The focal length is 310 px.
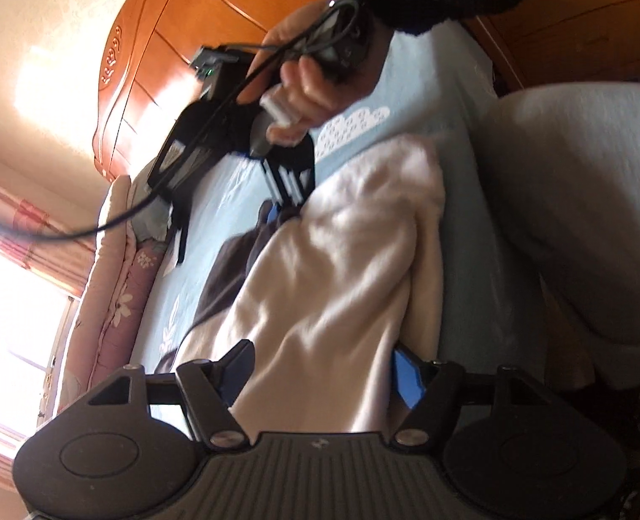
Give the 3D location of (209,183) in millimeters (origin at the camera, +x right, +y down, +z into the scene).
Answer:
(-310, -215, 838)

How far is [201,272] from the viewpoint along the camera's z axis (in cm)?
51.5

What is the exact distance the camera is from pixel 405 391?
0.365 feet

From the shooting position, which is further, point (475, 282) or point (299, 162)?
point (299, 162)

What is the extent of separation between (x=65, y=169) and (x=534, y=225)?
8.452 feet

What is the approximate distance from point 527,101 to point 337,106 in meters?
0.170

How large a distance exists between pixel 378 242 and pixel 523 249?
170 mm

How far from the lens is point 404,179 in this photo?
0.192 metres

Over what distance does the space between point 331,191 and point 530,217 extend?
0.167 meters

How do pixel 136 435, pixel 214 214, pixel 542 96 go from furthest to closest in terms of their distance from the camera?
pixel 214 214
pixel 542 96
pixel 136 435

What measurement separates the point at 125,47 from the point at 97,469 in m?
1.302

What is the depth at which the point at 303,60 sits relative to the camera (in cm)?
15.9

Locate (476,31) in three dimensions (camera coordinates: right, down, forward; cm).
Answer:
(29.4, -43.6, 42.7)

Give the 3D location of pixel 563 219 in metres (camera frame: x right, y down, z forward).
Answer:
(0.184, -0.033, 0.187)

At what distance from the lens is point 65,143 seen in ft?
4.657

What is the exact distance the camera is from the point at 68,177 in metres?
1.765

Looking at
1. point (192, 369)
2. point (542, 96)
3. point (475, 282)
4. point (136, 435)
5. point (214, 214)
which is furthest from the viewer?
point (214, 214)

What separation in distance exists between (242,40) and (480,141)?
77.4cm

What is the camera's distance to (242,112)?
213 millimetres

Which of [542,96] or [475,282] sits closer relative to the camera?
[475,282]

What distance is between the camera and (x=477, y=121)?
25.0cm

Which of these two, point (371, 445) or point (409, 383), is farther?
point (409, 383)

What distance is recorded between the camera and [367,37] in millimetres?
155
